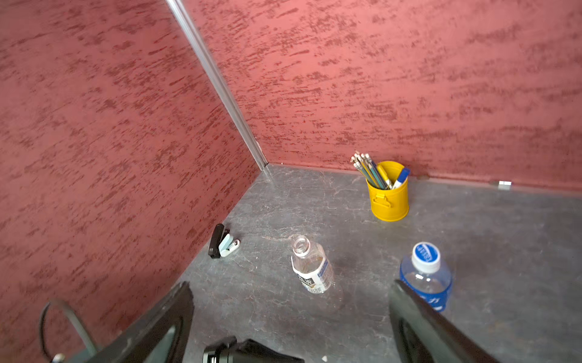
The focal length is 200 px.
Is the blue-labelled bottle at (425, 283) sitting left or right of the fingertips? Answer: Right.
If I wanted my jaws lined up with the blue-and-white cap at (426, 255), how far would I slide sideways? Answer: Right: 17.6 cm.
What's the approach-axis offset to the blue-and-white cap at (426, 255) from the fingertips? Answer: 13.1 cm.
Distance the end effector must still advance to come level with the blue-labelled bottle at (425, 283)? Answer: 12.5 cm.
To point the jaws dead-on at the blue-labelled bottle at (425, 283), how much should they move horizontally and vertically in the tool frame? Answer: Right: 18.4 cm, down: 15.4 cm.
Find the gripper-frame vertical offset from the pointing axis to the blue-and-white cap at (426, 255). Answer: Down: 11.2 cm.
